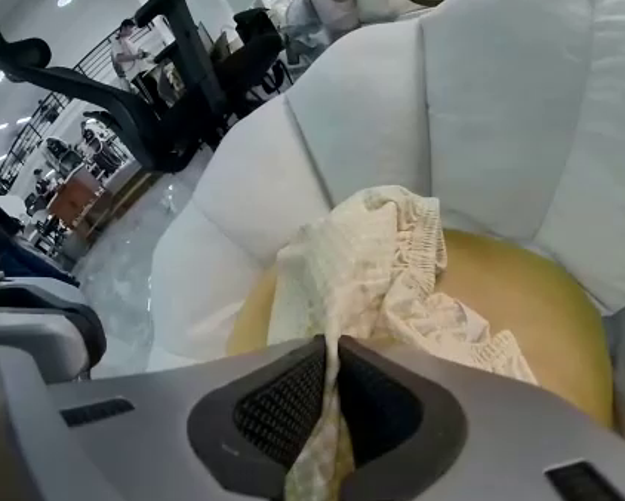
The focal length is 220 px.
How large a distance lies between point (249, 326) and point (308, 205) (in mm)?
174

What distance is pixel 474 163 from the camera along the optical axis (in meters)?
0.20

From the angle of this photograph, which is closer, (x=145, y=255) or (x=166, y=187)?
(x=145, y=255)

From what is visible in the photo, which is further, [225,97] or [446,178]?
[225,97]

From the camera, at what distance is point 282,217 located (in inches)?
11.48

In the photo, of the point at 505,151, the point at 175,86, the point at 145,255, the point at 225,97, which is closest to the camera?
the point at 505,151

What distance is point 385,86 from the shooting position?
0.24 meters

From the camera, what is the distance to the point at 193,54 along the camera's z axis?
0.41m

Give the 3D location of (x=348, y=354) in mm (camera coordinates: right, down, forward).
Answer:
(16, 49, 98)

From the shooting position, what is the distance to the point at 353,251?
0.404ft

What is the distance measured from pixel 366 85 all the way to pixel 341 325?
29.8 cm

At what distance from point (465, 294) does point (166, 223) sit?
1.51 m

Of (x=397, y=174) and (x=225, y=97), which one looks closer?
(x=397, y=174)

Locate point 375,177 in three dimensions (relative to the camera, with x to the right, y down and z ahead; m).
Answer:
(0.081, -0.095, 0.271)

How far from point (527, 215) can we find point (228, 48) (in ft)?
5.33

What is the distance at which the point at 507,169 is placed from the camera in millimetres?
178

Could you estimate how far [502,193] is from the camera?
0.19 m

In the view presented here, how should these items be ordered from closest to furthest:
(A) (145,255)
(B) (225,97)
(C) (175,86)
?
(B) (225,97), (A) (145,255), (C) (175,86)

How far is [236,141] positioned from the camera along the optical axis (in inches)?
13.56

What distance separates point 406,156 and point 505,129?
122 millimetres

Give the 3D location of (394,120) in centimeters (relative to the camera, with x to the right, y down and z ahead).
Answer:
(10.4, -16.5, 24.4)

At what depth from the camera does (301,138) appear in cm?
32.2

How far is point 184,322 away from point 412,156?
1.173 ft
